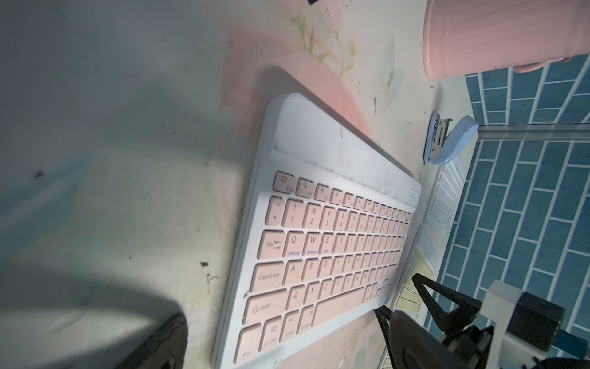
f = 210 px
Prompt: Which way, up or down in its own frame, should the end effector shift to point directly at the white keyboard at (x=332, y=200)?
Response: up

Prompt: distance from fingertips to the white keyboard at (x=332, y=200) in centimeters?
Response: 7.1

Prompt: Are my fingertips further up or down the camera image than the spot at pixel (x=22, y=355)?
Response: up

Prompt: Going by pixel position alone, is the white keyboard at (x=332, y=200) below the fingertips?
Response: no

